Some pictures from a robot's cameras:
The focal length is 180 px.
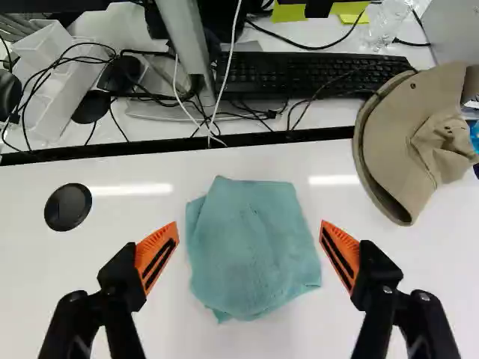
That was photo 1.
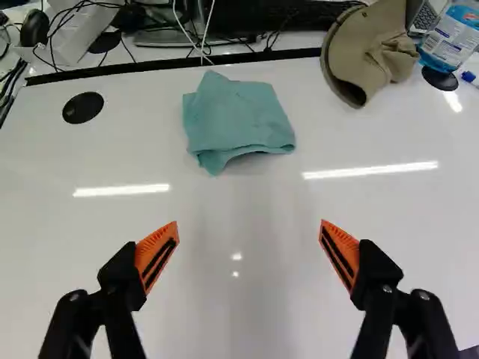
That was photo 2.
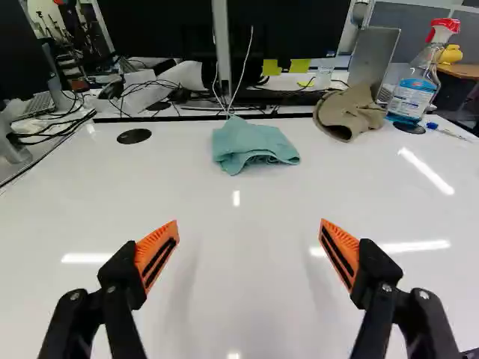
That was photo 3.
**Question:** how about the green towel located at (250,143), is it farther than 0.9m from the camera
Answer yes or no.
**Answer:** no

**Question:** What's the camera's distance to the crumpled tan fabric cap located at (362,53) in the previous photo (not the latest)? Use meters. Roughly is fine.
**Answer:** 0.41m

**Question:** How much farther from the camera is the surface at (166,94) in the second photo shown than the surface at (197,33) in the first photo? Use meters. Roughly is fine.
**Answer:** 0.15m

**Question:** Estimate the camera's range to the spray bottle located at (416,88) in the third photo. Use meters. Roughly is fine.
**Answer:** 0.50m

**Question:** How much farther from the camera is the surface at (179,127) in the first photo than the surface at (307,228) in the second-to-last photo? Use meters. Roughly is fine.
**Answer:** 0.08m

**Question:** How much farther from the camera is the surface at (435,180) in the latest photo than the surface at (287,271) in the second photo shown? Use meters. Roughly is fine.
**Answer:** 0.10m

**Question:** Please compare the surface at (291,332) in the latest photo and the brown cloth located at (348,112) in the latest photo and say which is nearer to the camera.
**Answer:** the surface at (291,332) in the latest photo

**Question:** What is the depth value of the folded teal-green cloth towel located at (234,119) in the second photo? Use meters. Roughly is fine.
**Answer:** 0.31m

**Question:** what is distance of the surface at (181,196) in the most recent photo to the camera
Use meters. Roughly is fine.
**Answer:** 0.33m

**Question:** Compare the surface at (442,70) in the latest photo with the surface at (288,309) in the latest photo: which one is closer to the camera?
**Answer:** the surface at (288,309) in the latest photo

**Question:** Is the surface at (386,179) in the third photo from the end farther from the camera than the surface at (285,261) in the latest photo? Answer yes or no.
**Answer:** yes

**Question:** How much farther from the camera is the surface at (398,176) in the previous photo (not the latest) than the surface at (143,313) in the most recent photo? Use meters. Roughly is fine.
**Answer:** 0.12m

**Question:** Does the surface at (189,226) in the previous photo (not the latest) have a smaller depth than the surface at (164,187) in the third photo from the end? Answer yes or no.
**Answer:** yes

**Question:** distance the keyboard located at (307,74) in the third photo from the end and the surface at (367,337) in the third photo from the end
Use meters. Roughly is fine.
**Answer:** 0.42m

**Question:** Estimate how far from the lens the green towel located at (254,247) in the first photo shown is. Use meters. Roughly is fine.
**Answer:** 0.26m

